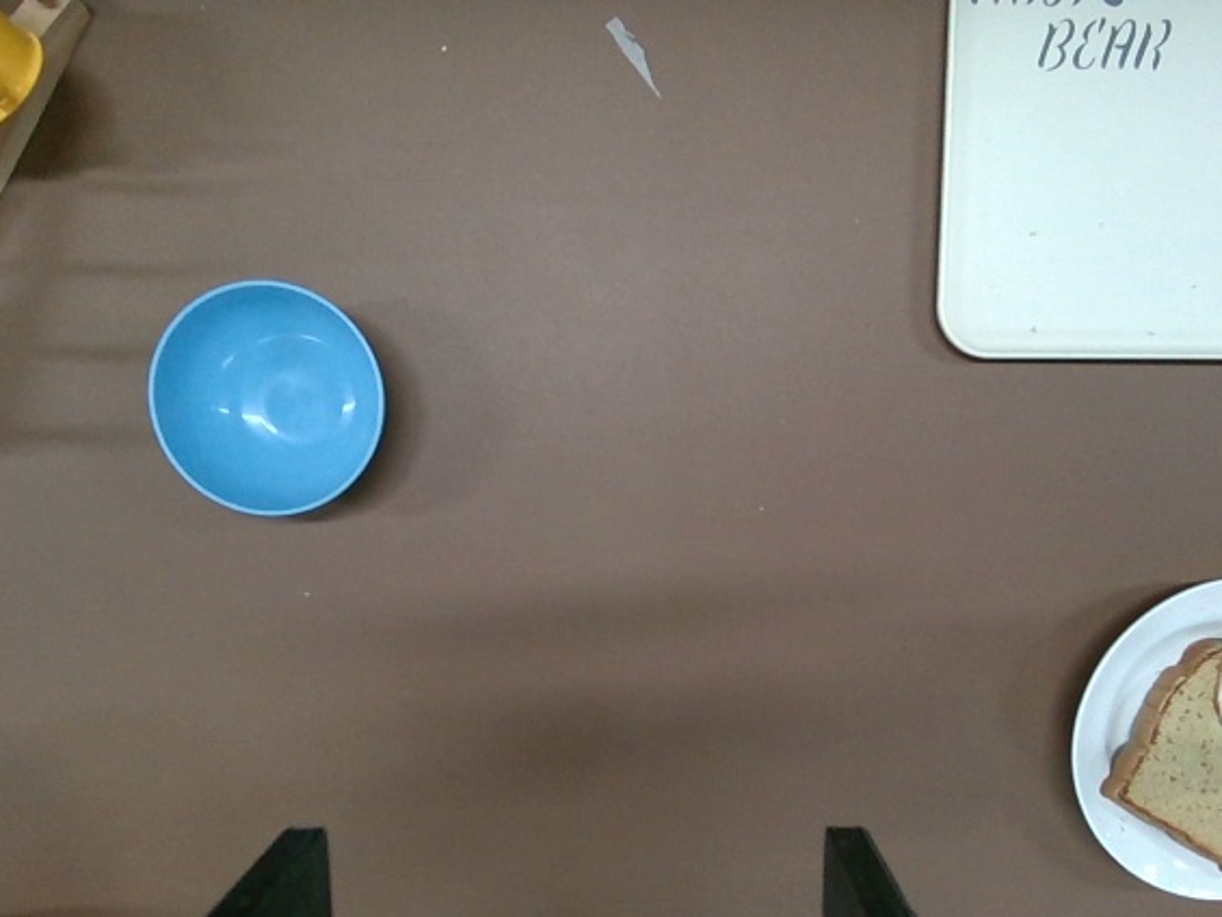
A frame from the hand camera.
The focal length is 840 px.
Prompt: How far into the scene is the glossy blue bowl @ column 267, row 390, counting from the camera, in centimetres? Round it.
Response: Approx. 52 centimetres.

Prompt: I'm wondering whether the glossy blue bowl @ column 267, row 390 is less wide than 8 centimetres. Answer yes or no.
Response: No.

